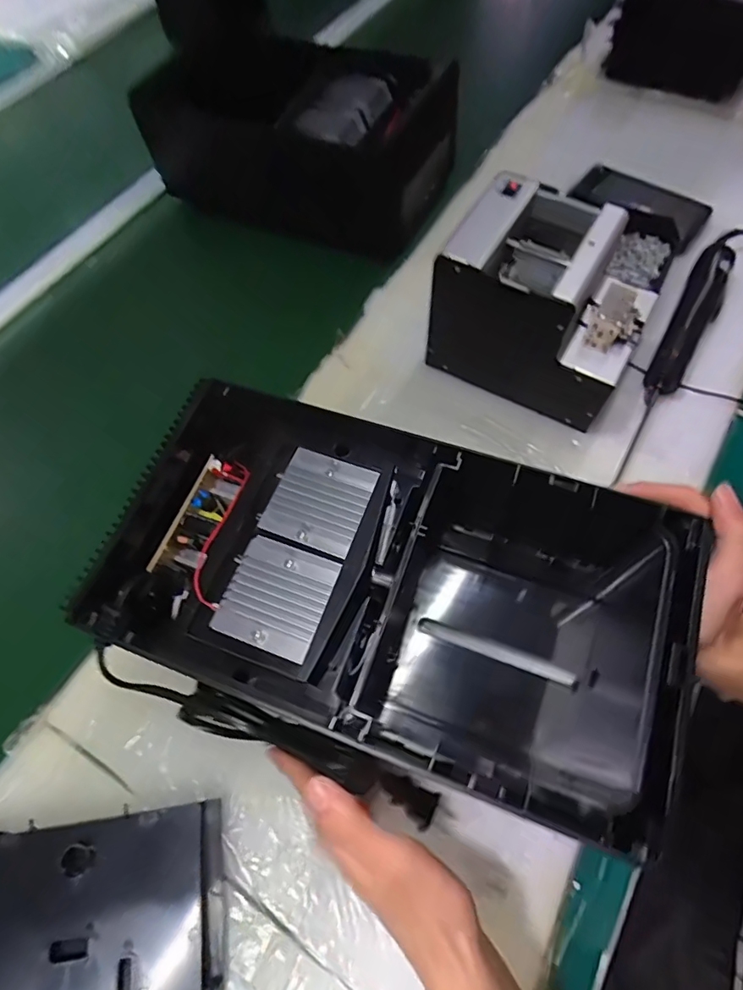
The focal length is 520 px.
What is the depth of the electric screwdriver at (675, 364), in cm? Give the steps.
Edges: (734, 228), (619, 480)
Real size across the view ≈ 27.5 cm
Size in pixels = √((734 − 619)² + (480 − 228)²) = 277 px
Depth = focal length × real size ÷ size in pixels = 520 × 27.5 ÷ 277 = 51.6 cm
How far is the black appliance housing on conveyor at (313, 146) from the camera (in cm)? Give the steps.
Edges: (131, 113), (454, 161)
Real size across the view ≈ 41.5 cm
Size in pixels = √((454 − 131)² + (161 − 113)²) = 327 px
Depth = focal length × real size ÷ size in pixels = 520 × 41.5 ÷ 327 = 66.0 cm
